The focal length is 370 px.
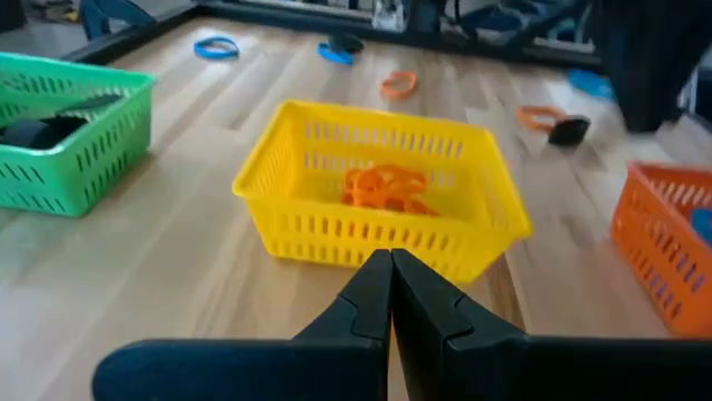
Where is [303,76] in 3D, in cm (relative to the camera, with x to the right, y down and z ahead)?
(-6.5, -15.2, 44.8)

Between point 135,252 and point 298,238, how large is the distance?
0.100 meters

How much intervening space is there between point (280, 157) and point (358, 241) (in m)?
0.089

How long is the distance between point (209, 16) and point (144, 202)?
468 mm

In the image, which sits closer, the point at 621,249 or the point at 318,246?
the point at 318,246

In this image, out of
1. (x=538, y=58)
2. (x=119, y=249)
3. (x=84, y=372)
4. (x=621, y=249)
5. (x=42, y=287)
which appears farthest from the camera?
(x=538, y=58)

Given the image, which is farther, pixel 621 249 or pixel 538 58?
pixel 538 58

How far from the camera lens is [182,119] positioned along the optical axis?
338 mm

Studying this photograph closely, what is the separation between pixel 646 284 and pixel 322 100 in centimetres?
32.5

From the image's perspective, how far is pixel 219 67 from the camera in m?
0.441

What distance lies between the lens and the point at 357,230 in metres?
0.188

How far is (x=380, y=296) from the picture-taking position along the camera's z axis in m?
0.073

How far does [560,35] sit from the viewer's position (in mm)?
639

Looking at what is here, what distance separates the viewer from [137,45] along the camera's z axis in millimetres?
456

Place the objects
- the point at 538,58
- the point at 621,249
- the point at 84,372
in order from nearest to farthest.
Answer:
the point at 84,372, the point at 621,249, the point at 538,58

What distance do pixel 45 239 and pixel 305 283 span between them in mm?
156

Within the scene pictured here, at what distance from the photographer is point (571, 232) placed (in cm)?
27.1

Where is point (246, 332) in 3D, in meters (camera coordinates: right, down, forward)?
(-0.055, 0.067, 0.183)

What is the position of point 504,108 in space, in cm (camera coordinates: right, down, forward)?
(17.9, -11.0, 43.7)

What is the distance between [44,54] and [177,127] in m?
3.098

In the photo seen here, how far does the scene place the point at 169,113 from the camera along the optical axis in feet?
1.129

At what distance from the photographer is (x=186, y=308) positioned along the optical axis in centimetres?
19.0
